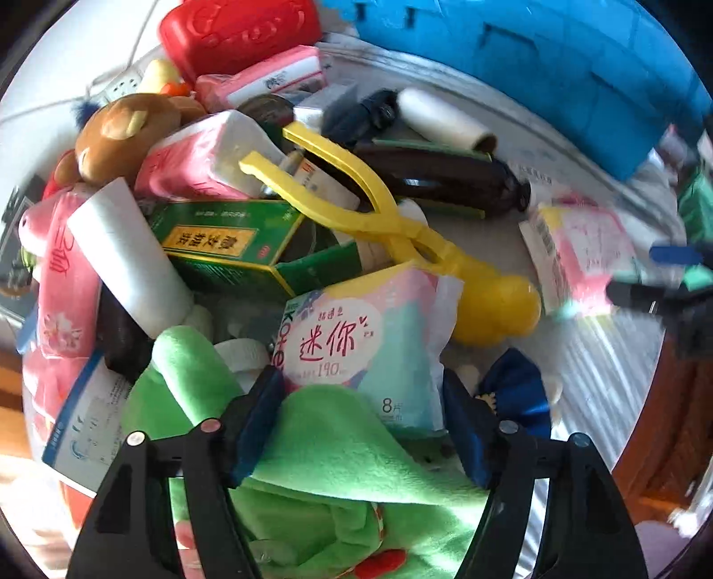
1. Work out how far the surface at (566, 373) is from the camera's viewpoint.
approximately 14.0 centimeters
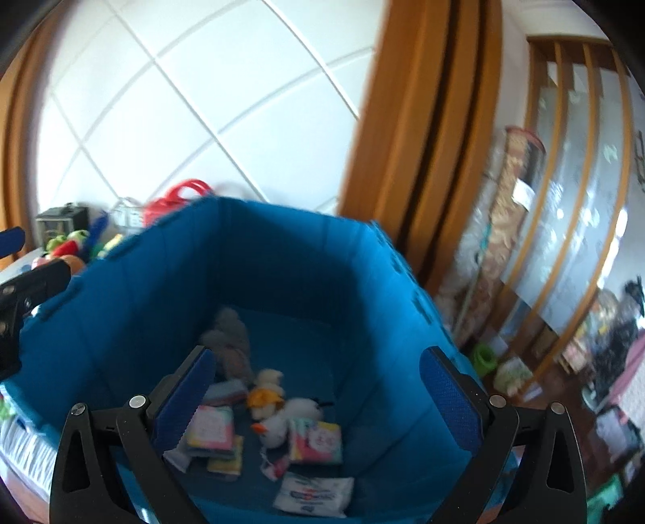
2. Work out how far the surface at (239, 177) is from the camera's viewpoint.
approximately 73.5 centimeters
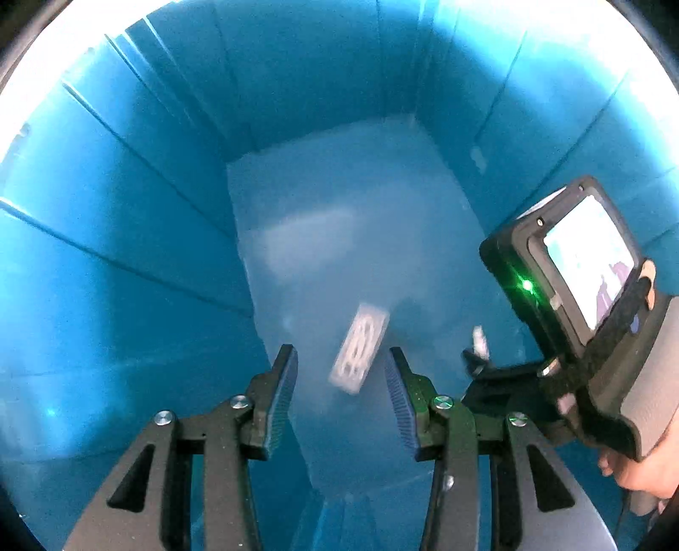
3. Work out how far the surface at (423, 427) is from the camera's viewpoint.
approximately 6.5 centimeters
